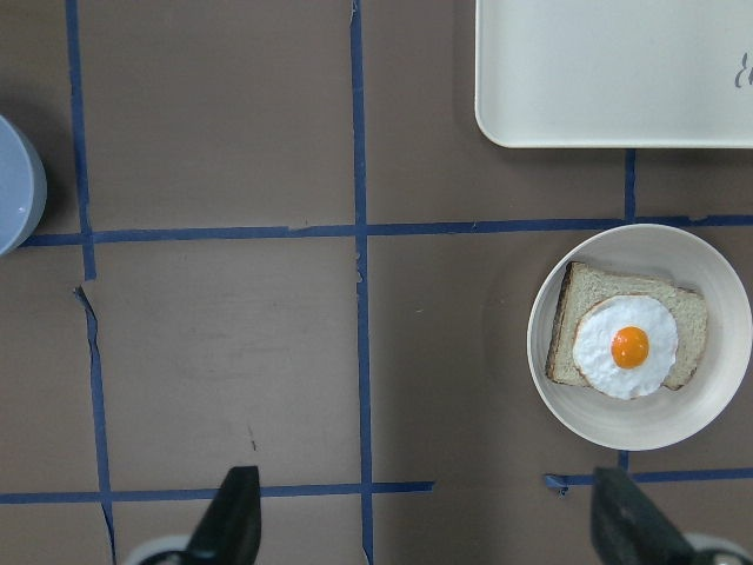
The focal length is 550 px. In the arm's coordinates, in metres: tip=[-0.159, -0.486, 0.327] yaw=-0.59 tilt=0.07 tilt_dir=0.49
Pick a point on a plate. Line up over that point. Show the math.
Plate: at (657, 420)
Going straight down, the gripper lands at: (384, 329)
Gap right in the picture ≈ 0.245 m
Gap up in the picture ≈ -0.087 m
Picture right, in the arm's axes = (cos(yaw), sin(yaw)) = (cos(-0.59), sin(-0.59)) = (0.831, -0.556)
Picture up, in the arm's axes = (-sin(yaw), cos(yaw)) = (0.556, 0.831)
Move = gap right · picture right + gap up · picture up = 0.245 · (0.831, -0.556) + (-0.087) · (0.556, 0.831) = (0.155, -0.209) m
Goal = tip + move = (-0.159, -0.486) + (0.155, -0.209) = (-0.004, -0.695) m
Distance to move = √(0.155² + (-0.209)²) = 0.260 m
Lined up before the move (within 0.02 m)? 0.260 ≥ 0.02, so no
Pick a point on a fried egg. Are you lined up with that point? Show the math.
Fried egg: at (626, 338)
Going straight down, the gripper lands at: (384, 329)
Gap right in the picture ≈ 0.205 m
Gap up in the picture ≈ -0.008 m
Picture right, in the arm's axes = (cos(yaw), sin(yaw)) = (cos(-0.59), sin(-0.59)) = (0.831, -0.556)
Picture up, in the arm's axes = (-sin(yaw), cos(yaw)) = (0.556, 0.831)
Move = gap right · picture right + gap up · picture up = 0.205 · (0.831, -0.556) + (-0.008) · (0.556, 0.831) = (0.166, -0.121) m
Goal = tip + move = (-0.159, -0.486) + (0.166, -0.121) = (0.007, -0.607) m
Distance to move = √(0.166² + (-0.121)²) = 0.205 m
Lined up (within 0.02 m)? 0.205 ≥ 0.02, so no
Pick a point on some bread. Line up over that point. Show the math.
Bread: at (586, 285)
Going straight down, the gripper lands at: (384, 329)
Gap right in the picture ≈ 0.175 m
Gap up in the picture ≈ 0.038 m
Picture right, in the arm's axes = (cos(yaw), sin(yaw)) = (cos(-0.59), sin(-0.59)) = (0.831, -0.556)
Picture up, in the arm's axes = (-sin(yaw), cos(yaw)) = (0.556, 0.831)
Move = gap right · picture right + gap up · picture up = 0.175 · (0.831, -0.556) + 0.038 · (0.556, 0.831) = (0.167, -0.066) m
Goal = tip + move = (-0.159, -0.486) + (0.167, -0.066) = (0.008, -0.552) m
Distance to move = √(0.167² + (-0.066)²) = 0.180 m
Lined up before the move (within 0.02 m)? 0.180 ≥ 0.02, so no
